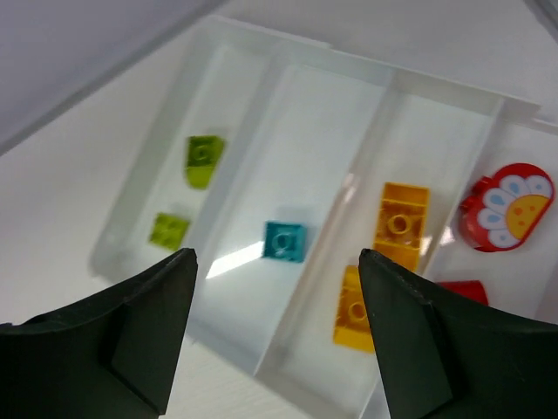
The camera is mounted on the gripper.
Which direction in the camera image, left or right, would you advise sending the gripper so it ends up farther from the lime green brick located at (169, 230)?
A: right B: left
A
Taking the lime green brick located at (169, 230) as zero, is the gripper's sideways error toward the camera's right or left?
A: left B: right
B
